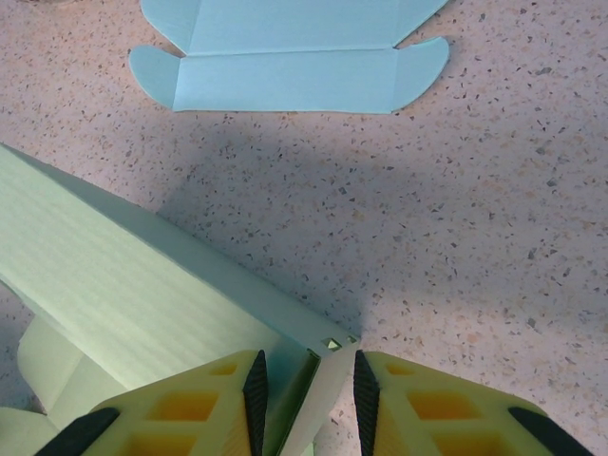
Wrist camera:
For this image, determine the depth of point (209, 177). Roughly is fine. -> 23 centimetres
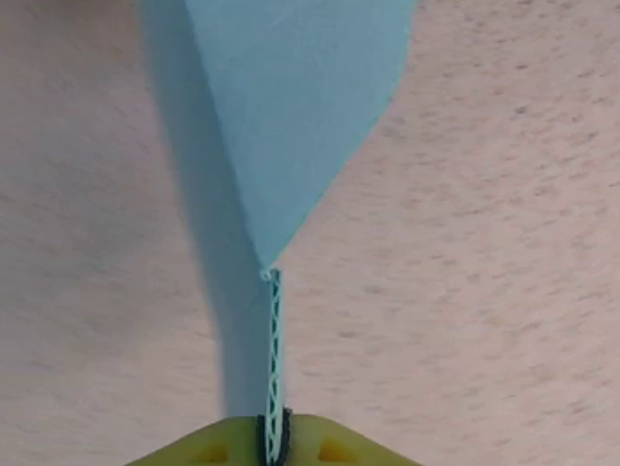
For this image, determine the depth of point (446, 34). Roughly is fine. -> 40 centimetres
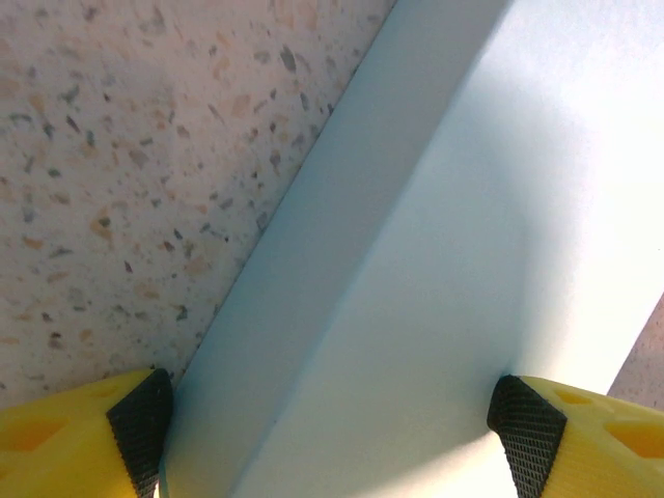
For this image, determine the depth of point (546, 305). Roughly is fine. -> 9 centimetres
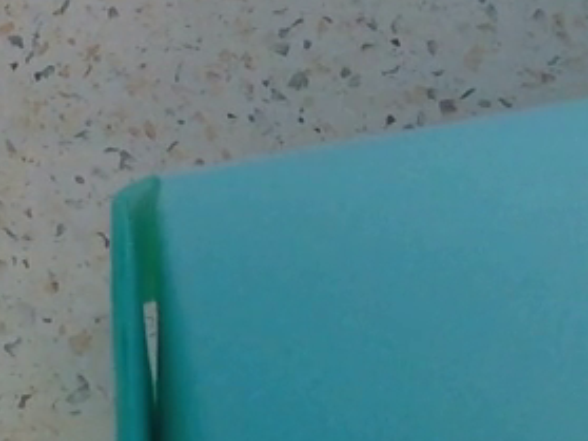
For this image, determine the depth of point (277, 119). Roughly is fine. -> 16 centimetres
